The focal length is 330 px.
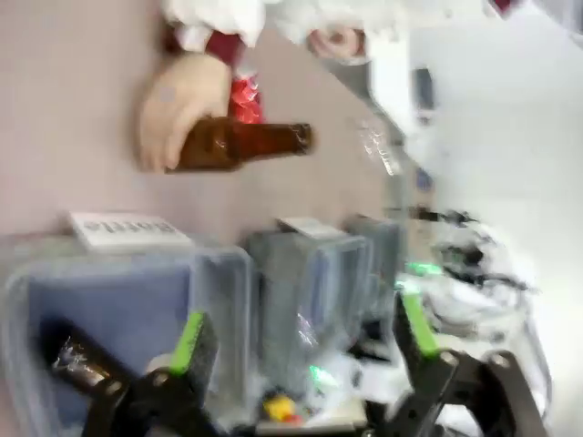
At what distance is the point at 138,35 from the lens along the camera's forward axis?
0.302 m

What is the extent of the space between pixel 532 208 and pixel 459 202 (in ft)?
2.720

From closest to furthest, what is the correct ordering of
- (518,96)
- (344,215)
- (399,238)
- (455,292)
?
(344,215) → (399,238) → (455,292) → (518,96)

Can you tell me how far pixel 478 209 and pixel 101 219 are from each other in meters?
3.590

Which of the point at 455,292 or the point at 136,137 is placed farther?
the point at 455,292

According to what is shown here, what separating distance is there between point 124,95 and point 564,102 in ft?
11.985

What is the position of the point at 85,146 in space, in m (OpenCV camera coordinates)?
(-0.203, -0.076, 0.275)

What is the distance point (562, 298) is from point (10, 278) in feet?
13.071

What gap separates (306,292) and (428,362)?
0.351 meters

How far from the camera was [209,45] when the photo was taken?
328mm

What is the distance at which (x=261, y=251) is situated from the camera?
477mm

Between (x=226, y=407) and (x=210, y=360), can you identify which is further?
(x=226, y=407)

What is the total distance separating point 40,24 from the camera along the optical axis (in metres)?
0.203

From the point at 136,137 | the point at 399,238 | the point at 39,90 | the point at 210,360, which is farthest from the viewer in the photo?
the point at 399,238

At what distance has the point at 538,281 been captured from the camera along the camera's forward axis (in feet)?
9.050

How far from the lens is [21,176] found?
222 millimetres

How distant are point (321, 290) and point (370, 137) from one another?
498 millimetres

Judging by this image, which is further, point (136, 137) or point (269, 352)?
point (269, 352)

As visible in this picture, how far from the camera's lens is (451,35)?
204.5cm

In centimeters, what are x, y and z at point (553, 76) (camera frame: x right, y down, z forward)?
(225.1, -126.0, 198.2)

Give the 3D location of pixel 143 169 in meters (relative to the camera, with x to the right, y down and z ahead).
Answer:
(-0.164, -0.060, 0.339)

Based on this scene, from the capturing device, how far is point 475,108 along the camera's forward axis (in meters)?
3.005

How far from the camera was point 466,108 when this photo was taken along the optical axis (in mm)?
3065
